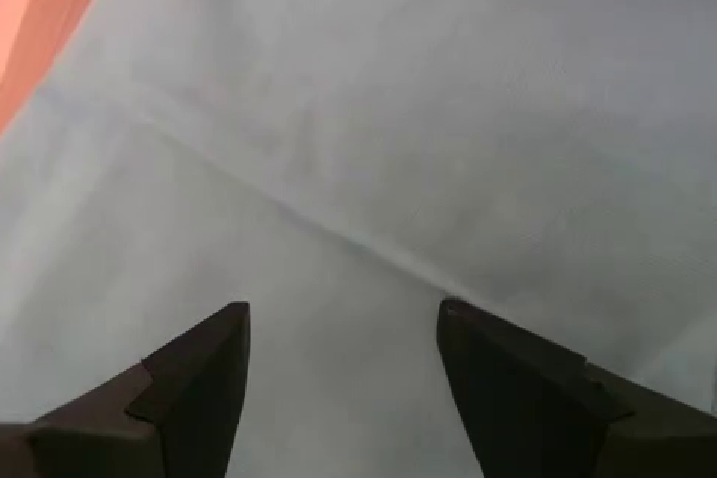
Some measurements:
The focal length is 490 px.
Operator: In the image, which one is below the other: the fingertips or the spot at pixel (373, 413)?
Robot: The spot at pixel (373, 413).
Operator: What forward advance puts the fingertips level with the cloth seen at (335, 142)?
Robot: Roughly 4 centimeters.
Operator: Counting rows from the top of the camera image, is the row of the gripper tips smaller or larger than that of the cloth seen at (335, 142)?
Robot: Larger.
